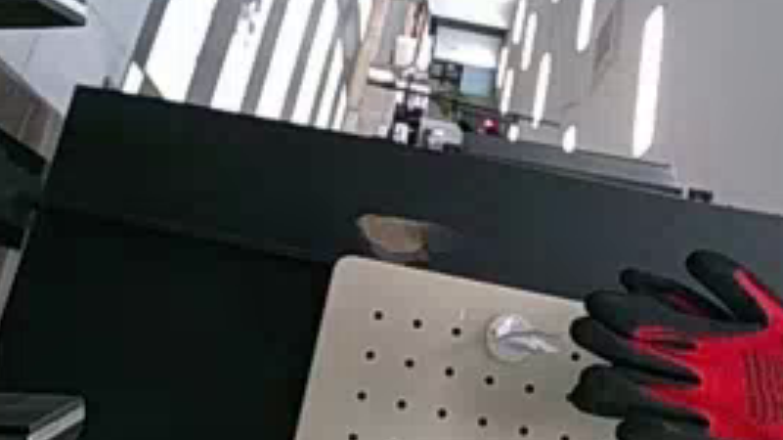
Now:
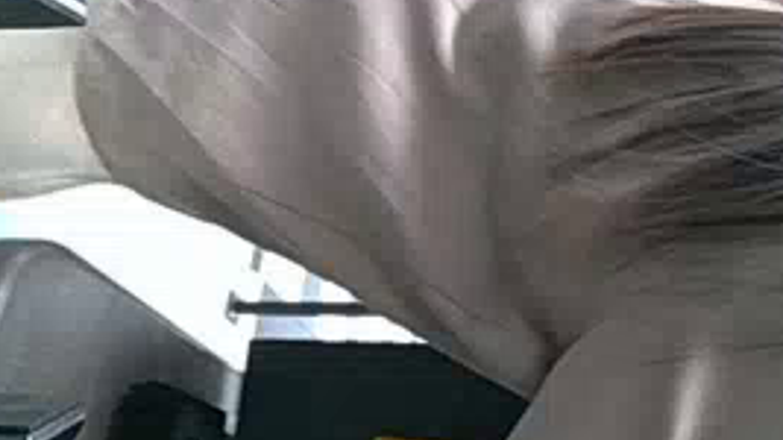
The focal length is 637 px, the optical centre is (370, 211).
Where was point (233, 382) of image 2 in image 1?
[53, 127]
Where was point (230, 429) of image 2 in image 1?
[44, 175]
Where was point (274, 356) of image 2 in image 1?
[103, 106]
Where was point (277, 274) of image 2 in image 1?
[161, 71]
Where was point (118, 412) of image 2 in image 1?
out of view
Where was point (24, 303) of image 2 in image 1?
out of view
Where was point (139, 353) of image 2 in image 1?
out of view
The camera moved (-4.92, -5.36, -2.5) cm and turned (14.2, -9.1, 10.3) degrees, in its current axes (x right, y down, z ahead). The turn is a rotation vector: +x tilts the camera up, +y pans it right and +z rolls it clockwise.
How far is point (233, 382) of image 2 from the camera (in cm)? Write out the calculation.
Match in image 1: (53, 127)
Lens distortion: small
Corrected for the turn = (53, 127) rotated by (-14.2, 9.1, -10.3) degrees = (173, 332)
Parallax in x = 173 - 233 = -60 px
Pixels from centre = 173 - 370 = -197 px
Depth = (focal length · move right - pixels from centre · move ahead) / parallax = (637 · (-4.92) - (-197) · (-2.5)) / (-60) = (-3134.04 - 492.5) / (-60) = -3626.54 / (-60) = 60.4 cm
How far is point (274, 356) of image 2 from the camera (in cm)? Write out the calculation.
Match in image 1: (103, 106)
Lens distortion: small
Corrected for the turn = (103, 106) rotated by (-14.2, 9.1, -10.3) degrees = (216, 304)
Parallax in x = 216 - 274 = -58 px
Pixels from centre = 216 - 370 = -154 px
Depth = (focal length · move right - pixels from centre · move ahead) / parallax = (637 · (-4.92) - (-154) · (-2.5)) / (-58) = (-3134.04 - 385) / (-58) = -3519.04 / (-58) = 60.7 cm
